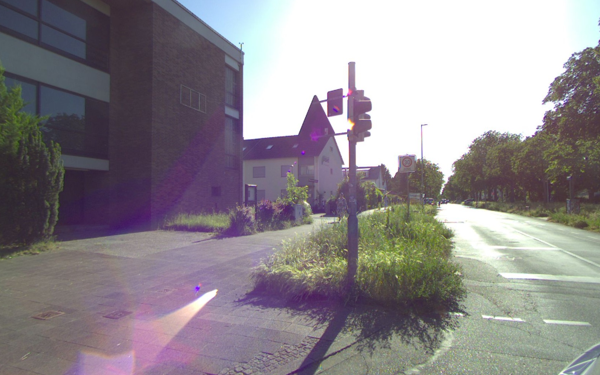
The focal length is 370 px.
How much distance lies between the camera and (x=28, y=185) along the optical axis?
896 centimetres

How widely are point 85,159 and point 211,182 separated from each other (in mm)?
6512

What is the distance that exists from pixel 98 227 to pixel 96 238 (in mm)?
3381

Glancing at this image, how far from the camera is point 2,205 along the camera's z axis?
29.1 feet

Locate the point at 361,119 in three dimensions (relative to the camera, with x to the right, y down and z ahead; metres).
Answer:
(0.88, -0.94, 5.48)

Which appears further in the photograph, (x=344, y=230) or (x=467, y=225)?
(x=467, y=225)

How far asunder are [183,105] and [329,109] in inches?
505

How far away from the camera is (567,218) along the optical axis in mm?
22932

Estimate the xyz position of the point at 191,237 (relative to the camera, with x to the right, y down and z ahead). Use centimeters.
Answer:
(-379, 168, 1277)

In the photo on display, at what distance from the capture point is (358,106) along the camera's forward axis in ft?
18.0

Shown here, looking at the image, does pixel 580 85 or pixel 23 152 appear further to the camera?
pixel 580 85

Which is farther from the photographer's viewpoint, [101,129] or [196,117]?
[196,117]

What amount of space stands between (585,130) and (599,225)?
20.5 feet

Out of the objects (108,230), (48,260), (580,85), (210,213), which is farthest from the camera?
(580,85)

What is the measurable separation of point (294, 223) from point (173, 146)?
22.4ft

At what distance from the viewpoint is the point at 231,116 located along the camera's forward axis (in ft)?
72.7

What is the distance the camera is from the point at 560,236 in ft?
48.2

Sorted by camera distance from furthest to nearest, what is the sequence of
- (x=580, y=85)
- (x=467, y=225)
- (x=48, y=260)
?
(x=580, y=85) > (x=467, y=225) > (x=48, y=260)

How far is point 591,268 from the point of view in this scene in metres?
8.35

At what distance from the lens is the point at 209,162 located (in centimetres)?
1938

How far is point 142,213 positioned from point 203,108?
20.8ft

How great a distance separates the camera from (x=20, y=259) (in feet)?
27.4

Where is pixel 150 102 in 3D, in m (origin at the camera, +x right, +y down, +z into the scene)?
(-6.32, -3.45, 15.38)
